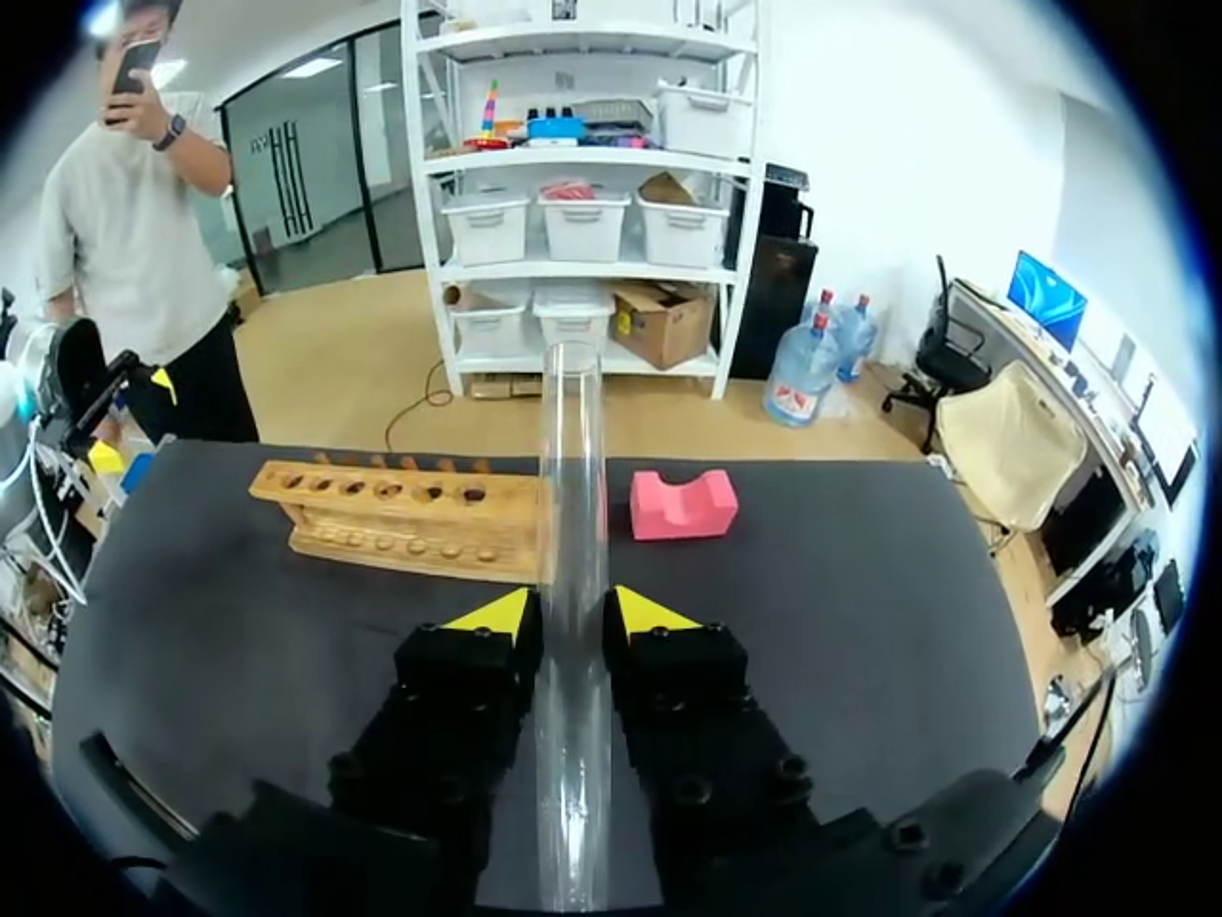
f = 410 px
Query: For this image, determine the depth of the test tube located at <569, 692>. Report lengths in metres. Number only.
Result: 0.097
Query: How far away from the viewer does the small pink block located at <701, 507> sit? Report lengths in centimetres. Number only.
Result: 31.1
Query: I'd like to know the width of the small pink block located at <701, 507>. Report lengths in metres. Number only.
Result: 0.045
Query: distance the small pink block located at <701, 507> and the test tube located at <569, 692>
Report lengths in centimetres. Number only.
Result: 23.7
